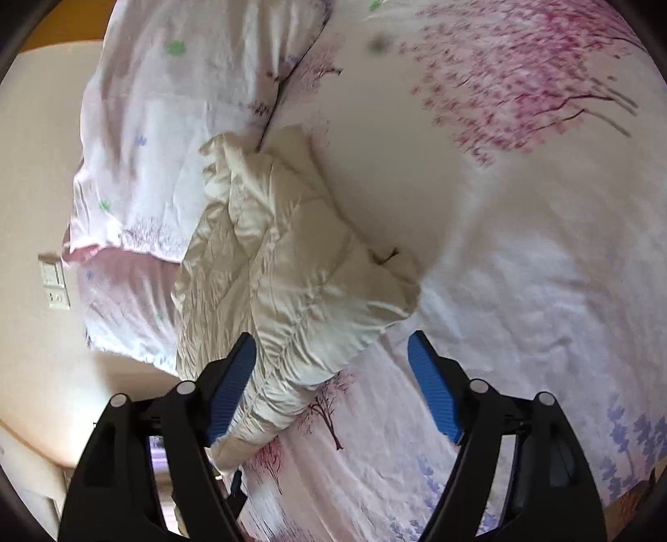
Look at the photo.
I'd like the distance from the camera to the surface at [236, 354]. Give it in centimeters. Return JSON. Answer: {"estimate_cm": 9.4}
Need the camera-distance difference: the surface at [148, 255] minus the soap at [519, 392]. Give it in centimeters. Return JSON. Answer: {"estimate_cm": null}
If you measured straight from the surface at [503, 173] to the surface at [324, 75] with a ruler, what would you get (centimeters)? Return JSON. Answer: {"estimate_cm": 24.0}
